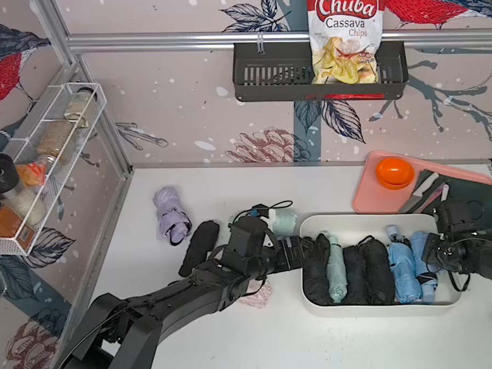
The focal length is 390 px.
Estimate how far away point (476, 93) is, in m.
1.116
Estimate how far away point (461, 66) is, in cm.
105.4
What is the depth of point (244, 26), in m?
0.959
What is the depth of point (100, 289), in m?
0.977
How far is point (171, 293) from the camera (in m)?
0.555
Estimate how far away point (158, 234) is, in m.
1.061
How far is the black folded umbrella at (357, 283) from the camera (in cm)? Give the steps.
Edge pixels: (357, 263), (357, 303)
True span: about 9.6 cm
Apparent span = 303 - 263 = 40 px
Depth = focal length * true span / apparent span = 390 * 9.6 / 40 = 93.6 cm
